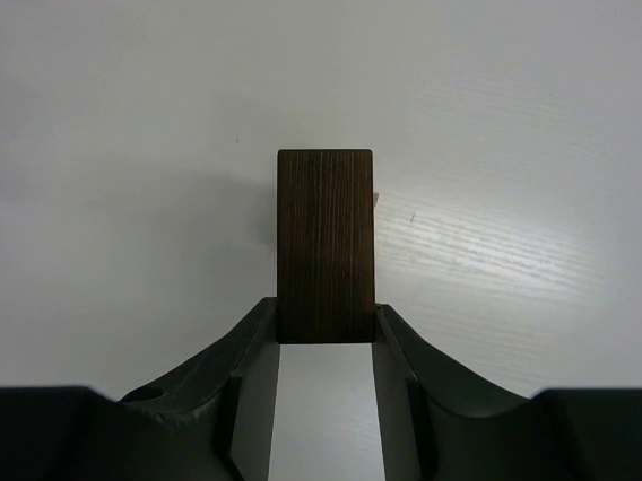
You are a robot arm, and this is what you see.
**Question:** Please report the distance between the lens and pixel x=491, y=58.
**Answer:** 12.3 in.

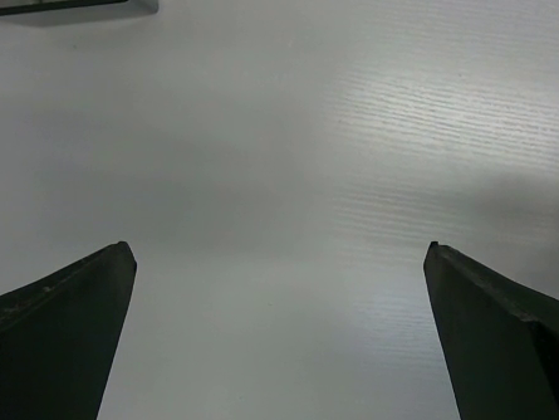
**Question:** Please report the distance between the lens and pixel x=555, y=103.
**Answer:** 11.4 in.

